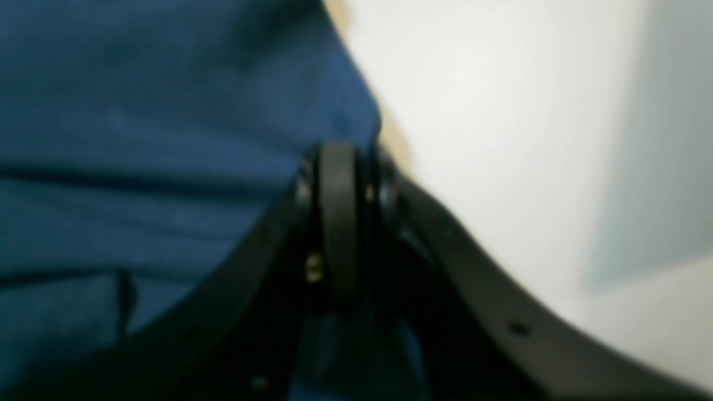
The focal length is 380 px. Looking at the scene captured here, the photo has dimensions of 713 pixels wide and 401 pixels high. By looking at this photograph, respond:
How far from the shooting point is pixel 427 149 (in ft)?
0.43

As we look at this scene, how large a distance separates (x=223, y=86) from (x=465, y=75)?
0.269 ft

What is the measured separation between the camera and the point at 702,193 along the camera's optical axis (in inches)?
5.64

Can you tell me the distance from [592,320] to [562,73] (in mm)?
91

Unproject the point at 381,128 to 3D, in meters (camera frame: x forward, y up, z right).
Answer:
(0.131, 0.025, 0.009)

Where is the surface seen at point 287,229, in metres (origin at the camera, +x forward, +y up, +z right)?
(0.082, -0.006, -0.015)

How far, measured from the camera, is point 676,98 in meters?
0.14

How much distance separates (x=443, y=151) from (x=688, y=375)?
4.97 inches

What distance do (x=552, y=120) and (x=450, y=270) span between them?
0.318 ft

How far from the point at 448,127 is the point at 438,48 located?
28mm

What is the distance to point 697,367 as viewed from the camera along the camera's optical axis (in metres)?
0.14

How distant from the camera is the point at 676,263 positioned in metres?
0.14

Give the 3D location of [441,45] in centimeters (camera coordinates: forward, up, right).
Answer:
(13.3, 5.4, 3.0)

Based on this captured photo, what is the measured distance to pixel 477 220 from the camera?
0.13m

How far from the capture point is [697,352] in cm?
14.2

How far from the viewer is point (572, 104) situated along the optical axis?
0.14 m

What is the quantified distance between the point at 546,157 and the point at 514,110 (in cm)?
2.1

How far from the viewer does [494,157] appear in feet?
0.44
